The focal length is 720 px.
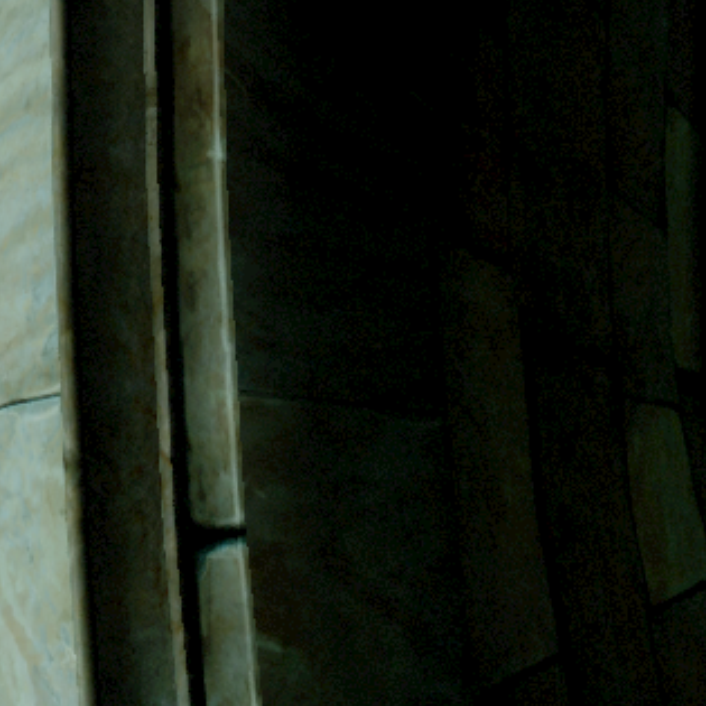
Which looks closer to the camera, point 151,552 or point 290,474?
point 151,552

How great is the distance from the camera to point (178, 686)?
0.77m

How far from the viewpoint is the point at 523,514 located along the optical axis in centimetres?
169

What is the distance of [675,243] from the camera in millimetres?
3194

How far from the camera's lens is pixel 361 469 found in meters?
1.03

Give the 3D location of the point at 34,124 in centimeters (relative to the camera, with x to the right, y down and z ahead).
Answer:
(-42, -29, 95)

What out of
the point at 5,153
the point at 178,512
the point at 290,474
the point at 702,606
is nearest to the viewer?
the point at 178,512

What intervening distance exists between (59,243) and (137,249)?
97 millimetres

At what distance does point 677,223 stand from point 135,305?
286 cm

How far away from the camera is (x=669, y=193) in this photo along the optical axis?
10.4ft

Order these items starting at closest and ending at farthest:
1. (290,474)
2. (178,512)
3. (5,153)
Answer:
(178,512)
(290,474)
(5,153)

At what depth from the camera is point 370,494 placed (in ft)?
3.41

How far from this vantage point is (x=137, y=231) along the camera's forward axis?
918 millimetres

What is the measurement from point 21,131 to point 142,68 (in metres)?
0.19

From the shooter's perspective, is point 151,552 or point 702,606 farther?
point 702,606

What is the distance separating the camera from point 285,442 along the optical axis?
911mm

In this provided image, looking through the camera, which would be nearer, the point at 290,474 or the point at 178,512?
the point at 178,512

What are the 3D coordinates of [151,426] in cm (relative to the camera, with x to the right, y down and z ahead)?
(-25, 9, 87)

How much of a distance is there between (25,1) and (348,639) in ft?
3.13

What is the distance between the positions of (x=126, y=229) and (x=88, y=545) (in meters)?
0.40

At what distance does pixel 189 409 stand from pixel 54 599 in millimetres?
291

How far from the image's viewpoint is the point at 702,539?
9.54 ft

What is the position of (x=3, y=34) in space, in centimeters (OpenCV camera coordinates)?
(-49, -43, 102)
